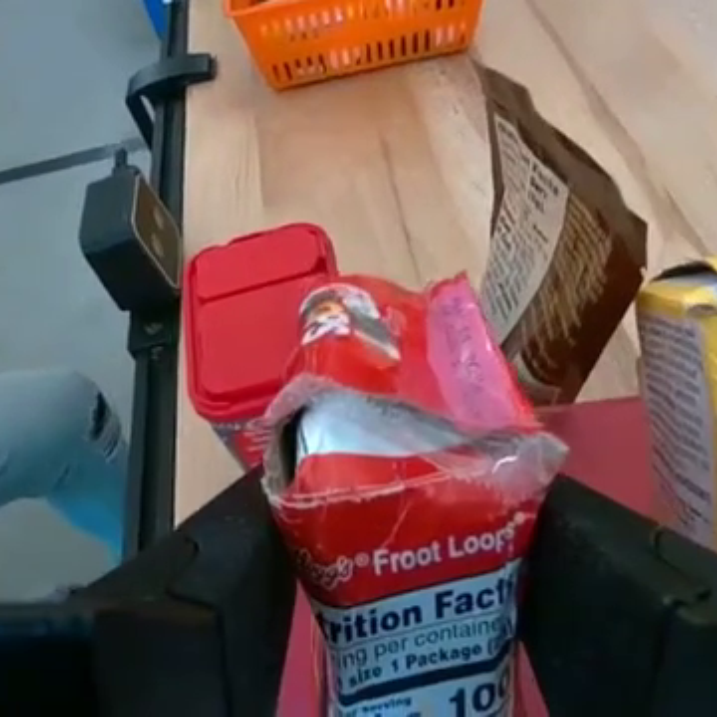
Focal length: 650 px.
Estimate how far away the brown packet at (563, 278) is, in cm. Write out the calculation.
Actual size ≈ 6.8 cm
Edges: (560, 130), (567, 402)
Size in the image = √((567 − 560)² + (402 − 130)²) = 272 px
Distance from the camera = focal length × actual size / size in the image = 650 × 6.8 / 272 = 16.2 cm
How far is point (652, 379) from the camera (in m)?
0.135
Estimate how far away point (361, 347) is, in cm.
8.6
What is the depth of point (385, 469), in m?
0.074
